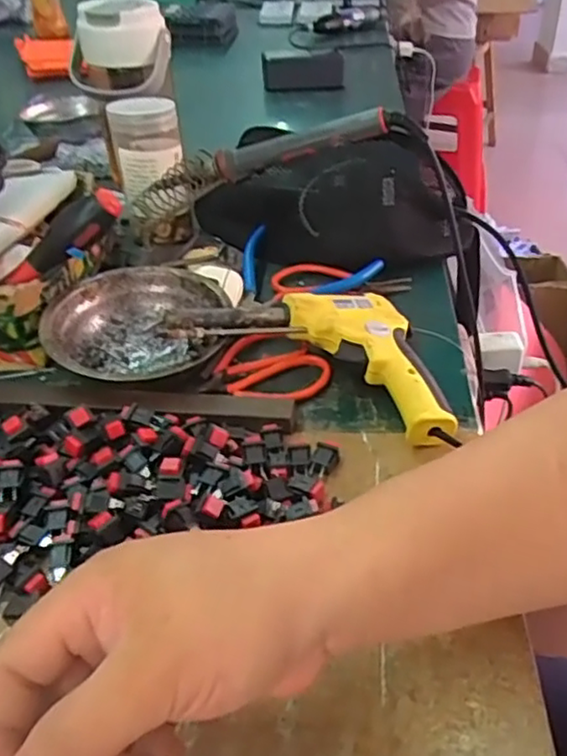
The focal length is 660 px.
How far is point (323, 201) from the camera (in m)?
0.567
